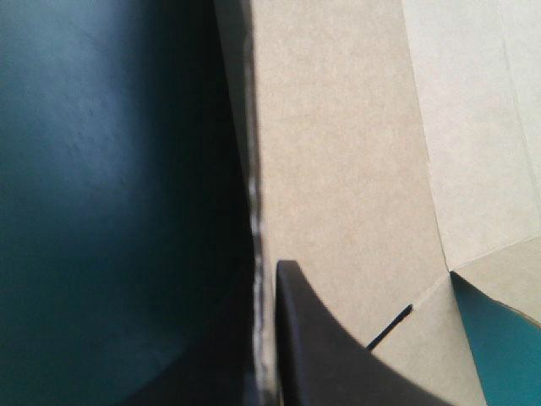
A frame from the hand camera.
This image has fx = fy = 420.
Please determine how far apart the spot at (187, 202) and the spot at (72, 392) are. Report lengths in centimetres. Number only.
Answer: 11.5
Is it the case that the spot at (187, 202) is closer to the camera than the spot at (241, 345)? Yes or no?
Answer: No
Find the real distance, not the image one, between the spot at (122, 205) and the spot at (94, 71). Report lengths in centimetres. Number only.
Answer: 7.6
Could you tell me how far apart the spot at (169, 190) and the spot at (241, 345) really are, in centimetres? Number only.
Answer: 17.9
